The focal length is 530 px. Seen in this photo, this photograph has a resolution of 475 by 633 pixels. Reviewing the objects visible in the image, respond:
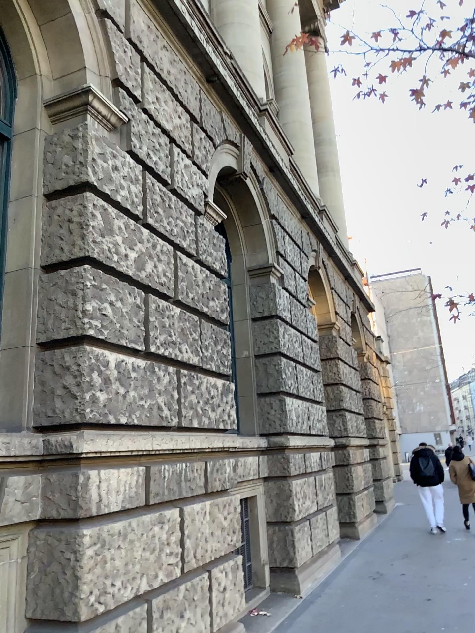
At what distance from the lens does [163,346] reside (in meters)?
3.89

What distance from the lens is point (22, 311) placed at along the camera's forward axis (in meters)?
3.29

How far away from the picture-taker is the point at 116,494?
10.4 feet

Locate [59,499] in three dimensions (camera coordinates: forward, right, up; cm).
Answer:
(298, -100, -108)

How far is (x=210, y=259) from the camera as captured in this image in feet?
16.3

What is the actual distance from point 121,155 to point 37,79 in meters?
0.79

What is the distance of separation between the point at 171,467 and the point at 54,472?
0.98m

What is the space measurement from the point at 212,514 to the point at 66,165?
9.58 ft

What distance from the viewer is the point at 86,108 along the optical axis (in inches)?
142

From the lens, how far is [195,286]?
458 centimetres

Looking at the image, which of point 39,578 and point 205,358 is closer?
point 39,578

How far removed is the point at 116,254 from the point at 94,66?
1365 millimetres

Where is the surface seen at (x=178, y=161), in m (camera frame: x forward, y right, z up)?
(4.70, -0.52, 1.33)

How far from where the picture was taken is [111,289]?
3.46 m

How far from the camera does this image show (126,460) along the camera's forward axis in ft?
10.7

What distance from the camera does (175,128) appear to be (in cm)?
477

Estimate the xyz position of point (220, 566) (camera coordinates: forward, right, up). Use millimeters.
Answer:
(4250, -131, -2077)

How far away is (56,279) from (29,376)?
0.61m

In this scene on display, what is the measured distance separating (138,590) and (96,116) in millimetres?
3065
